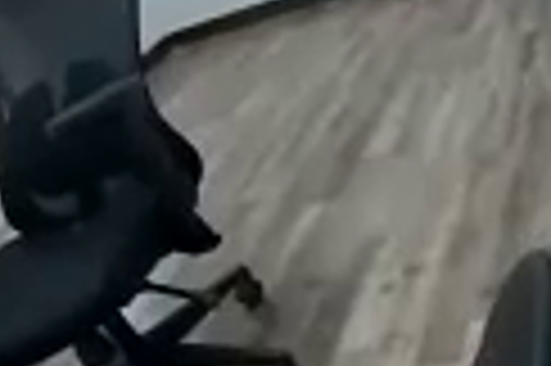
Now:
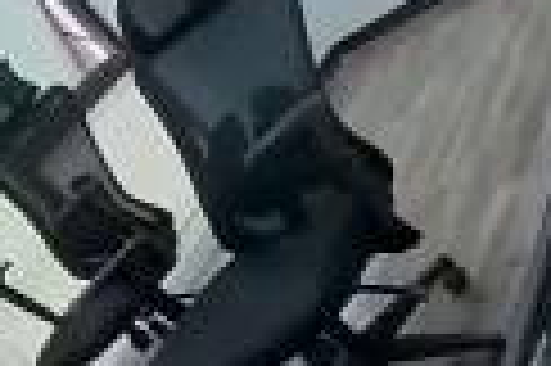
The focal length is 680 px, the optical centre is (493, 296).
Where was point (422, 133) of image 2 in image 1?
[239, 140]
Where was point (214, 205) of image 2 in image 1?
[8, 176]
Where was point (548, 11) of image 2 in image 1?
[387, 43]
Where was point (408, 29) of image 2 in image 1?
[245, 34]
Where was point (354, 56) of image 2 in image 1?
[185, 50]
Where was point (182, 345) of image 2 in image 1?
out of view
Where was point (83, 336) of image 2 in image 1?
out of view
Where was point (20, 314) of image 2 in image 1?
out of view
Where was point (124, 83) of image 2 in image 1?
out of view
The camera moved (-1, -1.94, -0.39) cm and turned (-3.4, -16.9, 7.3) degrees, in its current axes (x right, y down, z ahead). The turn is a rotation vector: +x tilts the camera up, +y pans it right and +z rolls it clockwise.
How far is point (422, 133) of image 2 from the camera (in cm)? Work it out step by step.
Match in image 1: (239, 140)
Lens distortion: too large to triangulate
Depth by eye ≈ 245.7 cm
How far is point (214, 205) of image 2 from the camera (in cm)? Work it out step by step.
Match in image 1: (8, 176)
Lens distortion: too large to triangulate
Depth by eye ≈ 147.6 cm
